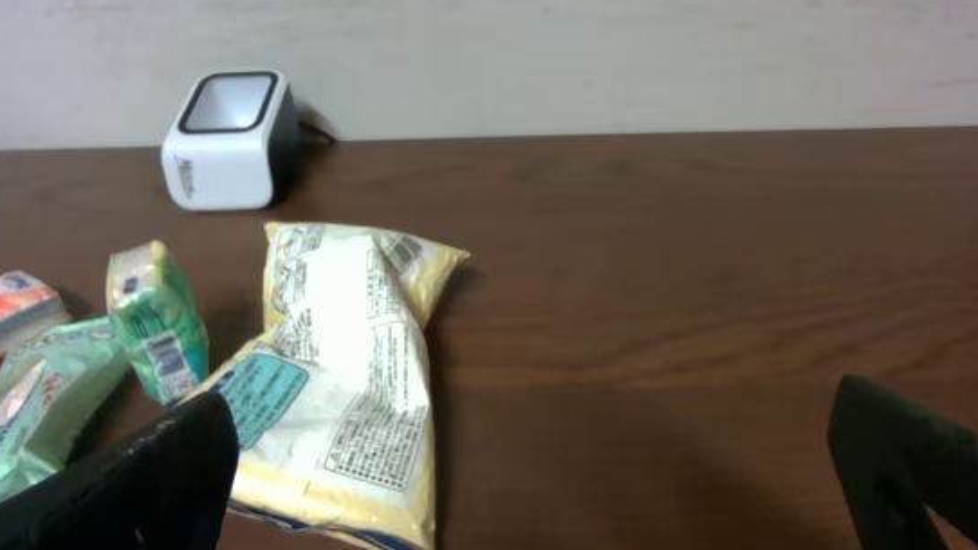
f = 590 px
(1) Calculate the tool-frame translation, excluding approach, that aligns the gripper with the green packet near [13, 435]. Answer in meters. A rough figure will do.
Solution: left by 0.23; down by 0.13
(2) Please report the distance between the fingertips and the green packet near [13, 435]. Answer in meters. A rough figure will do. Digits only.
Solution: 0.29
